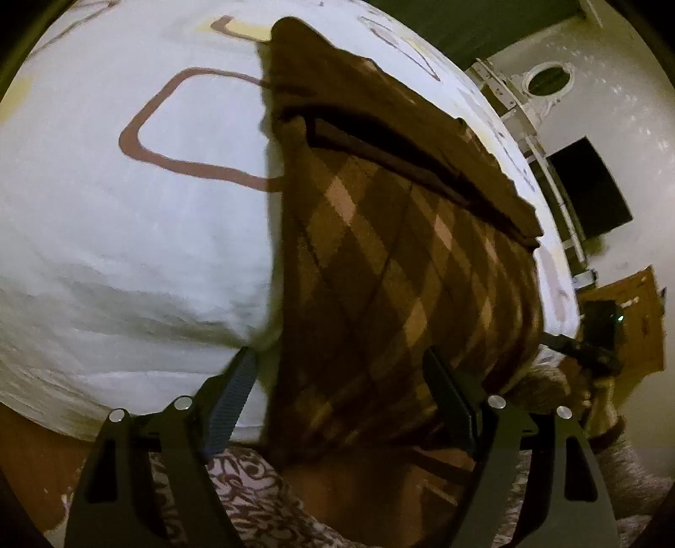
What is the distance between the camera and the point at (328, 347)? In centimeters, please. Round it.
11 cm

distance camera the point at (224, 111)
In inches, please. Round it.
4 in

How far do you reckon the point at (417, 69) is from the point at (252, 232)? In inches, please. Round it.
22 in

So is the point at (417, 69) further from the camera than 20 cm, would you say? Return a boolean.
true

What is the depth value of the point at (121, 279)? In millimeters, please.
69 mm

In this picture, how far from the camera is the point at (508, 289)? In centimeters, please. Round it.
21 cm

